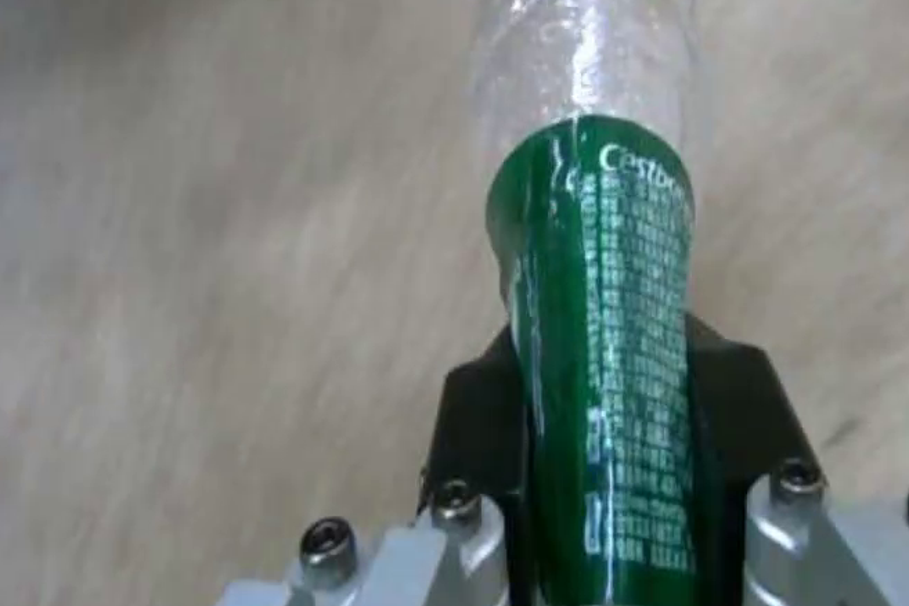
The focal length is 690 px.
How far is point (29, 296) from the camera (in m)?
0.25
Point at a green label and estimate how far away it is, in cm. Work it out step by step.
Location: (591, 212)
Edges: (521, 365), (685, 364)
Size in pixels = sqrt((685 - 521)^2 + (365 - 364)^2) = 164 px
Real size ≈ 2.6 cm
Distance = focal length * real size / size in pixels = 690 * 2.6 / 164 = 10.9 cm
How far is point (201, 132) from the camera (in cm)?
29.4
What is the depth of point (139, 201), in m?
0.28
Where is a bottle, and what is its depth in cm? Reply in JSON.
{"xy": [581, 87], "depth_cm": 12.1}
